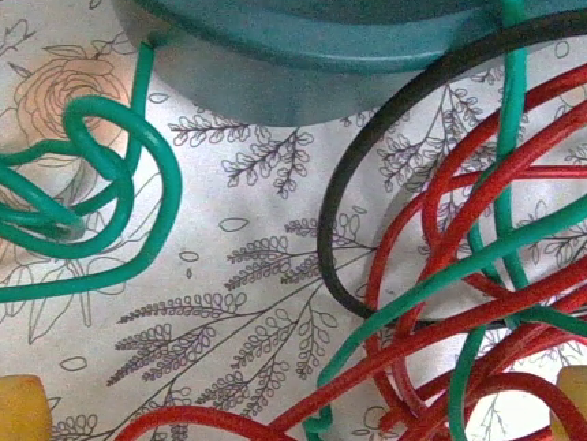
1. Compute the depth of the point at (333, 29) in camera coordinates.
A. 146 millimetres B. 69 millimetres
B. 69 millimetres
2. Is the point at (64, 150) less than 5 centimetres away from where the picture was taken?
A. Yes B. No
B. No
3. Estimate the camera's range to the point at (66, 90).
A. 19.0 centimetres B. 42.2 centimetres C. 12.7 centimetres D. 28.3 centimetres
C. 12.7 centimetres
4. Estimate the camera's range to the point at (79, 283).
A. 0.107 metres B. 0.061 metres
A. 0.107 metres
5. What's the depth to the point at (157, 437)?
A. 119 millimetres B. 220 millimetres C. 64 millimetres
A. 119 millimetres
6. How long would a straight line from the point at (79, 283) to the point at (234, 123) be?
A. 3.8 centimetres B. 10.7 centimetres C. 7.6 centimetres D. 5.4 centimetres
D. 5.4 centimetres
